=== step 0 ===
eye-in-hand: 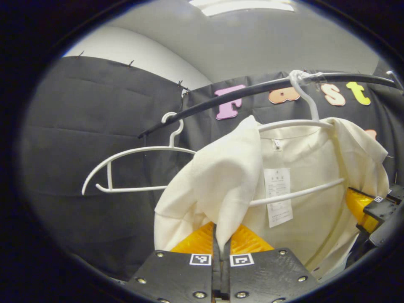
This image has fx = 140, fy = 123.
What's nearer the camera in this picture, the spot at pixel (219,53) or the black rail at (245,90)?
the black rail at (245,90)
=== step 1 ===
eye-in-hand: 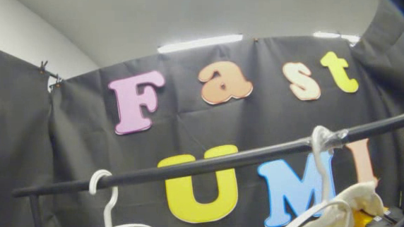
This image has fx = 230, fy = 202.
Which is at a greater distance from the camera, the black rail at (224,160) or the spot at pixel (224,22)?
the spot at pixel (224,22)
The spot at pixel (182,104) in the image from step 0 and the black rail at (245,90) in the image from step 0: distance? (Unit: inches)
approx. 48.8 inches
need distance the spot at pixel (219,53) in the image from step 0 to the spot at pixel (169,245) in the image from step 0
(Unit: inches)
approx. 123.3 inches
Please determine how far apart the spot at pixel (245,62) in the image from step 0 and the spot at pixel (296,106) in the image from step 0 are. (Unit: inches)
approx. 93.4 inches
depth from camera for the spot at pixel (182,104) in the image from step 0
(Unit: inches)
approx. 51.9 inches
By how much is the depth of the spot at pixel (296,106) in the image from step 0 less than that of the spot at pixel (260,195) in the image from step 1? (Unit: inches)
8.0 inches
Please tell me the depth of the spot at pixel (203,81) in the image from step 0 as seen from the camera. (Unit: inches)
approx. 100.5 inches
